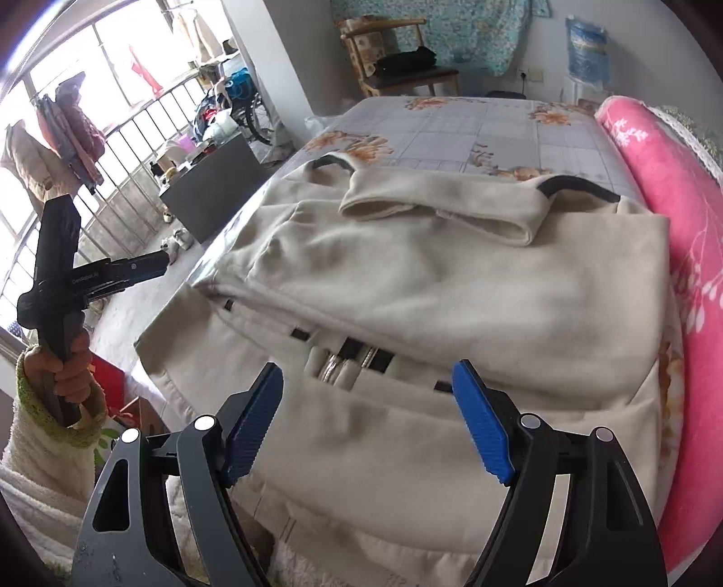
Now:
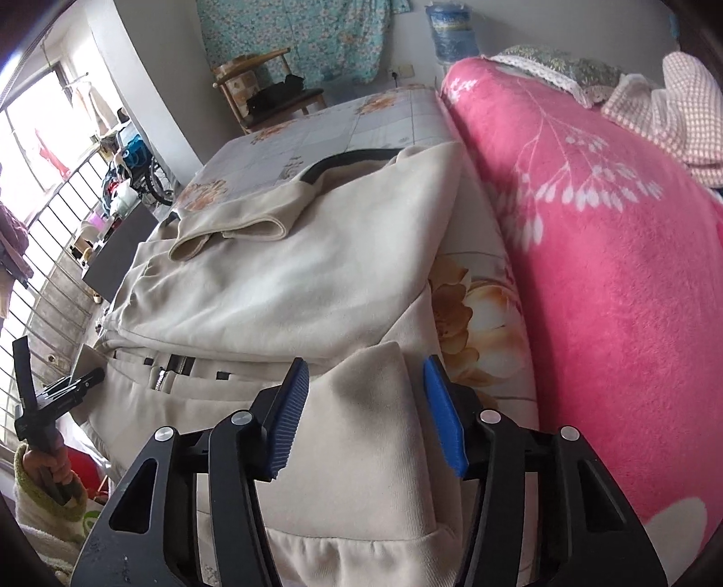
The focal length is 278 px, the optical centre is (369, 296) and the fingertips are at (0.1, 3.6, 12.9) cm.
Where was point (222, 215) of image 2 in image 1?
[436, 189]
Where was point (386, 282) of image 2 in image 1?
[638, 342]
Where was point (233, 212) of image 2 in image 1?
[450, 191]
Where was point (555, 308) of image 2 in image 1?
[698, 389]
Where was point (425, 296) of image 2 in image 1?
[657, 363]
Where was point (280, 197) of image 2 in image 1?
[515, 199]
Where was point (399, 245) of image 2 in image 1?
[644, 309]
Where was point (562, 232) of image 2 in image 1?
[715, 331]
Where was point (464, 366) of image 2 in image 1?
[662, 422]
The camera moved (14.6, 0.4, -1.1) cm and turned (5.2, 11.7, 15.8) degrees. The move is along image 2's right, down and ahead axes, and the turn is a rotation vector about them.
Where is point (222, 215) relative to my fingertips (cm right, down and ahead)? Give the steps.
In image 1: (436, 189)
Lens distortion: too large to triangulate
Depth by eye ~ 26.3 cm
Right of the camera ~ -15.9 cm
Down from the camera ~ -8.8 cm
From the fingertips = (right, down, depth) - fingertips = (-15.9, -8.8, 26.3) - (0.1, 3.6, 12.9) = (-16.0, -12.4, 13.4) cm
Is that point where the fingertips would close? no
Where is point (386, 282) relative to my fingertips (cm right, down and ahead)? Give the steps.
In image 1: (638, 342)
Lens distortion: too large to triangulate
Depth by eye ~ 15.9 cm
Right of the camera = (x - centre x) * depth / focal length = (386 - 369) * 15.9 / 278 = 1.0 cm
Down from the camera = (y - centre y) * depth / focal length = (282 - 296) * 15.9 / 278 = -0.8 cm
From the fingertips = (right, down, depth) - fingertips = (1.0, -0.8, 15.9) - (0.1, 3.6, 12.9) = (0.9, -4.4, 3.0) cm
Is that point where the fingertips would close? no
